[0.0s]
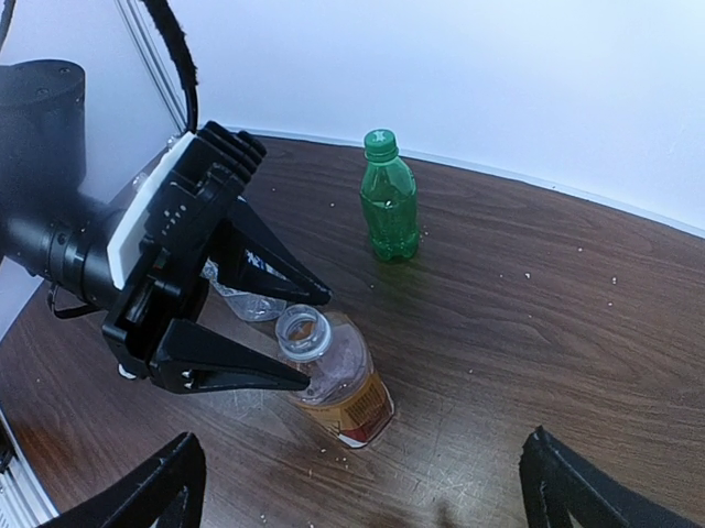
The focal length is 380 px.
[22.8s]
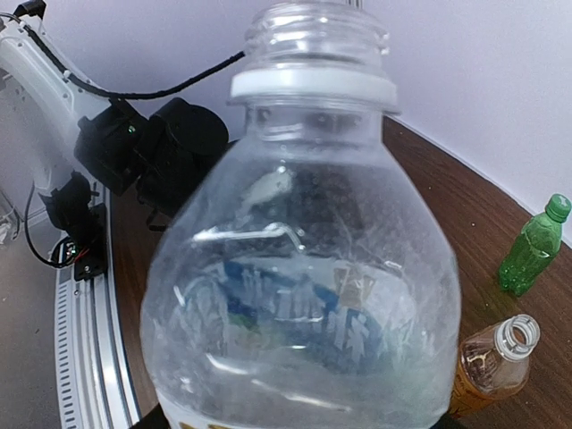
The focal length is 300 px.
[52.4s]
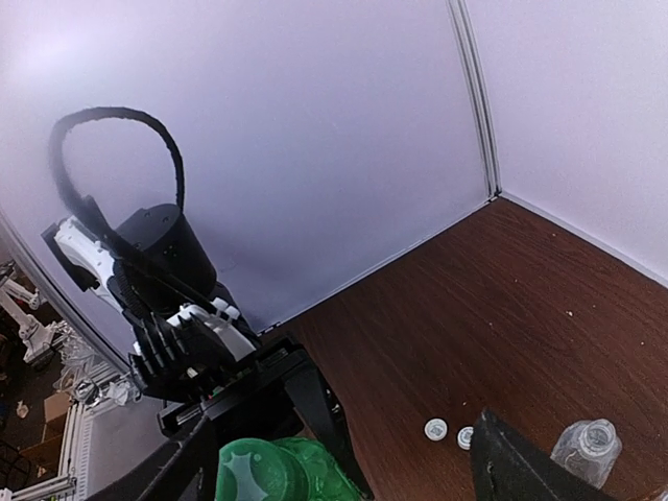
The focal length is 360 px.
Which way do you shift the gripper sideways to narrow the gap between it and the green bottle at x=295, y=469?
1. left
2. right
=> 1
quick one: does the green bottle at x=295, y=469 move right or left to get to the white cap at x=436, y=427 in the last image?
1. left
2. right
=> 2
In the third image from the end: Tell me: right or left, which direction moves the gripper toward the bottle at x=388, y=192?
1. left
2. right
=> 2
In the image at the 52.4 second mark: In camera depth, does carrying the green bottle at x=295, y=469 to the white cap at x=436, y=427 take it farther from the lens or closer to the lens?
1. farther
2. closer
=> 1
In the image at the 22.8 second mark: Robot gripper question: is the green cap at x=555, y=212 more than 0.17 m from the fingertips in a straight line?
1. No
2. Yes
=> 2
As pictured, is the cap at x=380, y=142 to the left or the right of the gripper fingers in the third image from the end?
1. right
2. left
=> 1
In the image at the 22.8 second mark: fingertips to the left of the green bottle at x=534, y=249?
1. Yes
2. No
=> 1
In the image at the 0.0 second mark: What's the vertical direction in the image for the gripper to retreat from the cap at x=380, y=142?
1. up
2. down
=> 2
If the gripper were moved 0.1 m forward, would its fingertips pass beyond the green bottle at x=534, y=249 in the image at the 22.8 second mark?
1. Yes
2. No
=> 2
